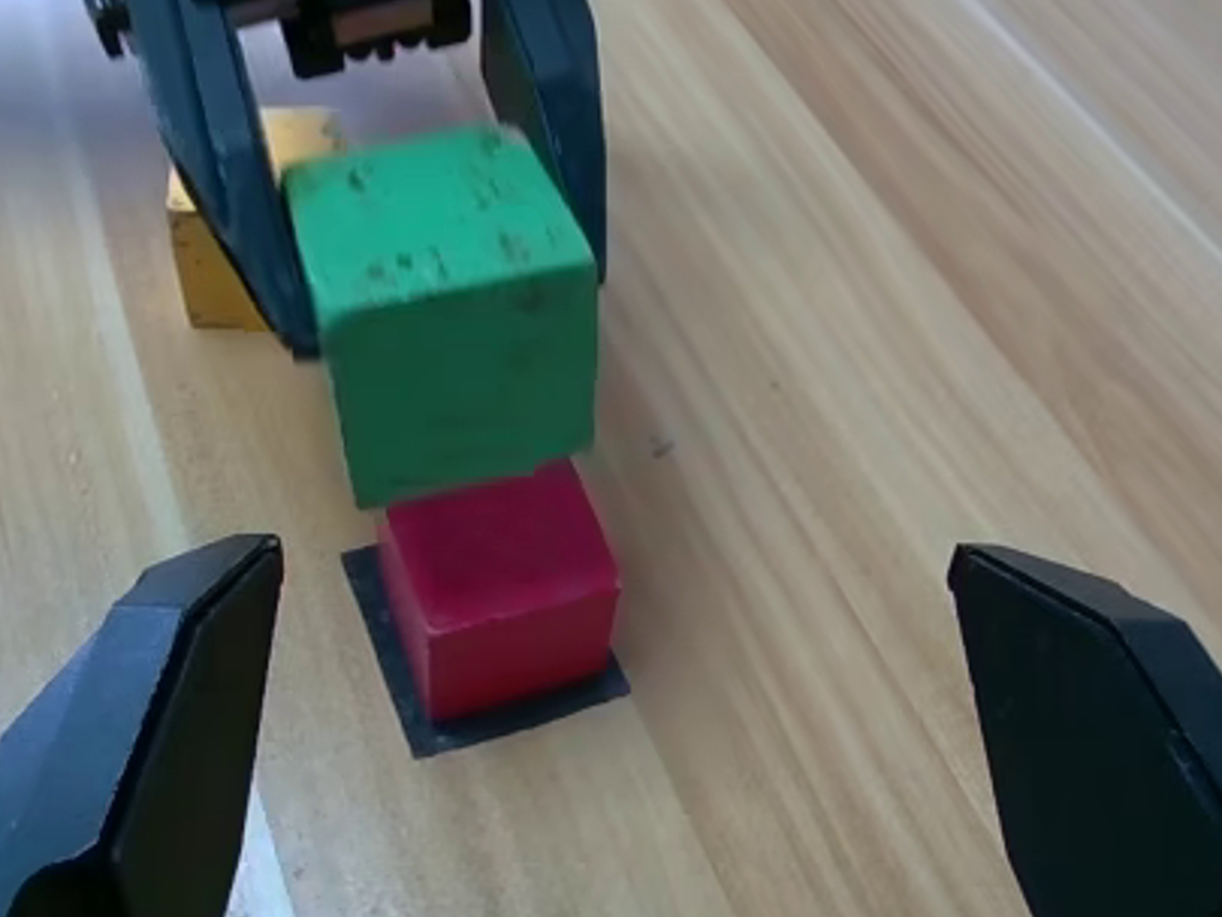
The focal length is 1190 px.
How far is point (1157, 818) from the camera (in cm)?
9.0
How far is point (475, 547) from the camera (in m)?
0.233
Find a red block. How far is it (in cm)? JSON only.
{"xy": [502, 586], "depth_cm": 22.9}
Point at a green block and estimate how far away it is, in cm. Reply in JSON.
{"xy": [454, 309], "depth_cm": 17.0}
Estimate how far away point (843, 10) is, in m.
0.406
